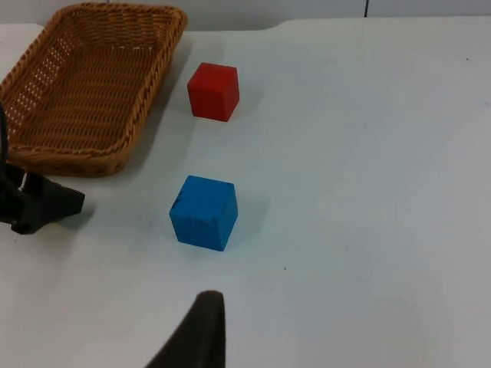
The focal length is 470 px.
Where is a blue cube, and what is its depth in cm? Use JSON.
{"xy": [203, 212], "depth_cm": 42.8}
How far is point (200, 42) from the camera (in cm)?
70.1
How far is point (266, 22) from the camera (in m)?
0.74
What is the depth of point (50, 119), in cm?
59.1
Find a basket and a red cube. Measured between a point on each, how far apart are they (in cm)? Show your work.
Basket: at (154, 92), depth ≈ 54.9 cm
Red cube: at (213, 91), depth ≈ 55.0 cm
Gap across the image ≈ 6.9 cm
Depth gap = 55.0 - 54.9 = 0.1 cm
Distance = √(gap across the image² + depth gap²) = √(6.9² + 0.1²) = 6.9 cm
